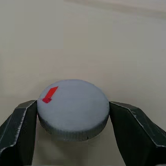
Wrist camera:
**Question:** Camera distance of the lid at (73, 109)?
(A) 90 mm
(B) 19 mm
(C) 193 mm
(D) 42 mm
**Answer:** (A) 90 mm

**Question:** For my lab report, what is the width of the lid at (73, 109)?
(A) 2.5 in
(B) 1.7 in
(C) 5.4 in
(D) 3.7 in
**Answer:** (B) 1.7 in

